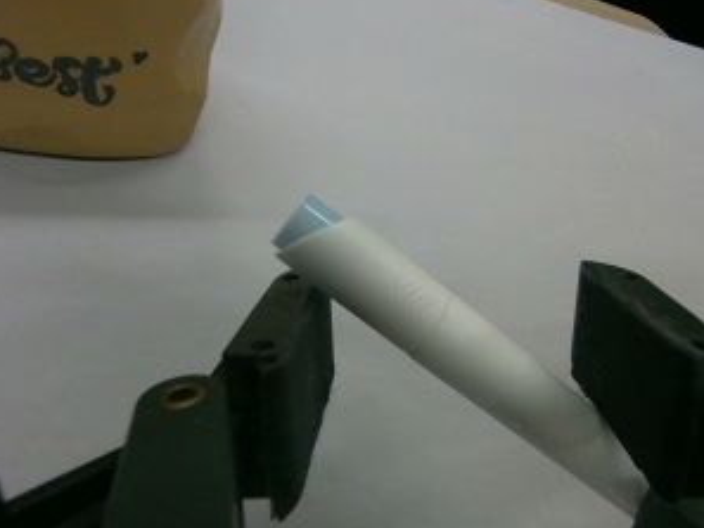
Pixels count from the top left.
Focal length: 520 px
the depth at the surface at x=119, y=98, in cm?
13.7 centimetres.
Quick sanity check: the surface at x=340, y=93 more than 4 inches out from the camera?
Yes.
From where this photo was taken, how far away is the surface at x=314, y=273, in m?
0.072 metres.
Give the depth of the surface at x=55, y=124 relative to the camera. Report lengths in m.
0.137 metres.
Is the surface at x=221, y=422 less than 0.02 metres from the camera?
No.
